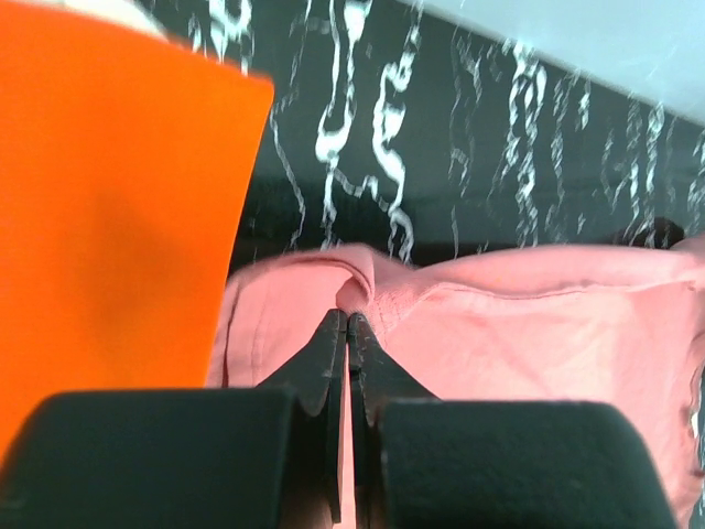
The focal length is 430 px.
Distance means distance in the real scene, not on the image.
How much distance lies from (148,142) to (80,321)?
0.054 meters

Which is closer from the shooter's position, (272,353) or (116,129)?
(116,129)

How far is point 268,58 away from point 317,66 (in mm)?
29

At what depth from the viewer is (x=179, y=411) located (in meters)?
0.033

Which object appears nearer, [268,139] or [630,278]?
[268,139]

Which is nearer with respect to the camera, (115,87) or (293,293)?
(115,87)

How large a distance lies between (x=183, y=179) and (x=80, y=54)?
0.041m

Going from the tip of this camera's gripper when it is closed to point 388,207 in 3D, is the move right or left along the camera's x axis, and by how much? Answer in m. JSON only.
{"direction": "right", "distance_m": 0.023}

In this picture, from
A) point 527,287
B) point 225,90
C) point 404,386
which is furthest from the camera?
point 527,287

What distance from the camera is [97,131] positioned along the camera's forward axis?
11.6cm

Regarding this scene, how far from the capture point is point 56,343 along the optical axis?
115mm

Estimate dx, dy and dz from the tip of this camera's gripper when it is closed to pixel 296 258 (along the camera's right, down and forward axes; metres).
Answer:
(-0.027, -0.024, 0.070)

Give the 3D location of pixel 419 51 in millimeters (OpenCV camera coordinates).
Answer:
(42, -141, 277)

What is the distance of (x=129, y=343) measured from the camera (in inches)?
5.05

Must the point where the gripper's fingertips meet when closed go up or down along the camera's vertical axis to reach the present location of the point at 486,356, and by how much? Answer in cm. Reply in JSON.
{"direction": "down", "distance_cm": 4.5}

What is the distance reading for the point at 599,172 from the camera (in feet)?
1.299

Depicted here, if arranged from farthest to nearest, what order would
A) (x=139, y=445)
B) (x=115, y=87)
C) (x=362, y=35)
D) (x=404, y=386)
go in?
(x=362, y=35)
(x=115, y=87)
(x=404, y=386)
(x=139, y=445)

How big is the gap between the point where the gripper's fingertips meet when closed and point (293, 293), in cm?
7.6

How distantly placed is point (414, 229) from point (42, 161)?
213mm

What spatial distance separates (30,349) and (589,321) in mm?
388

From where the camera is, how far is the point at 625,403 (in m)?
0.431

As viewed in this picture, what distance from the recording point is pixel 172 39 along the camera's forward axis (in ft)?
0.657

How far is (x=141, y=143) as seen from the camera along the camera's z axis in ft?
0.409

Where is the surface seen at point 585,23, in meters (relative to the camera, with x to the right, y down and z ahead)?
(0.159, -0.169, 0.292)

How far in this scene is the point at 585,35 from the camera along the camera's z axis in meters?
0.308

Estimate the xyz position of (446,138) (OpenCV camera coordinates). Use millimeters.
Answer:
(63, -89, 294)

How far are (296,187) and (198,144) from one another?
0.104 meters
